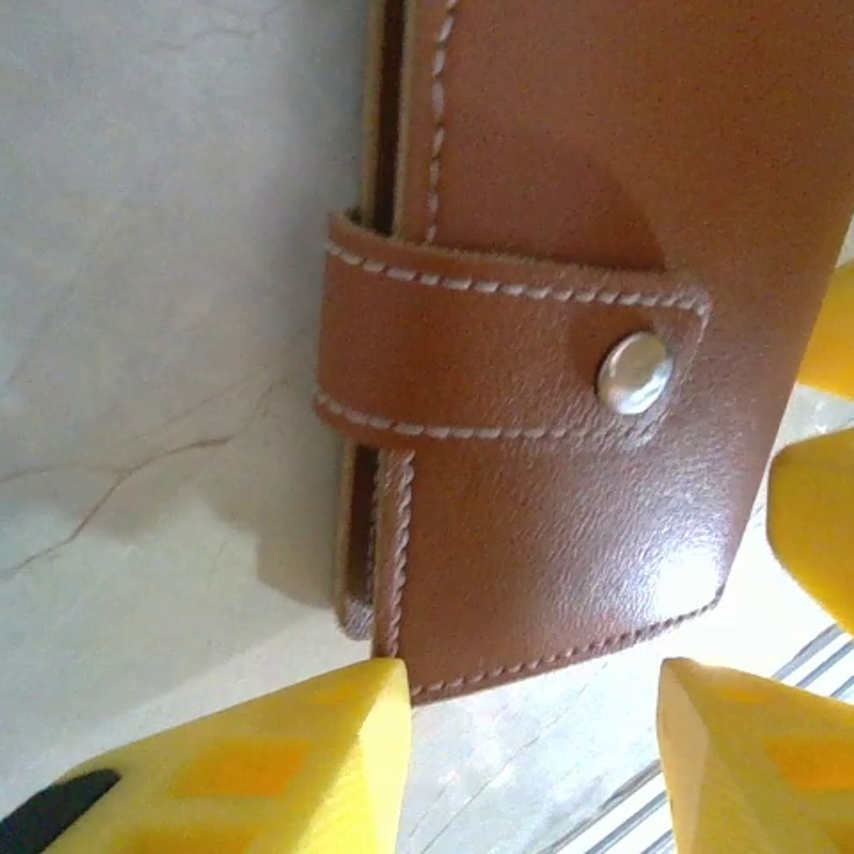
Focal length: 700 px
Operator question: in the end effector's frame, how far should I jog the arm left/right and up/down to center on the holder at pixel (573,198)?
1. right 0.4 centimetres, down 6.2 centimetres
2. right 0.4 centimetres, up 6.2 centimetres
2. right 0.4 centimetres, up 6.2 centimetres
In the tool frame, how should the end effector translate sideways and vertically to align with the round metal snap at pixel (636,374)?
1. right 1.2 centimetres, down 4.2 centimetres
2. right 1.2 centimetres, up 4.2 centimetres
2. right 1.2 centimetres, up 4.2 centimetres
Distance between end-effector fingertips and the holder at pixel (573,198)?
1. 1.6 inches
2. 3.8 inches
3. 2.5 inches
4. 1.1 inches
3. 2.5 inches
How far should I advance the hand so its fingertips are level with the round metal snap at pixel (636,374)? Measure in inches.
0.3 inches
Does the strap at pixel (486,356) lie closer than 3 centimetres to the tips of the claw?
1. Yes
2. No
2. No
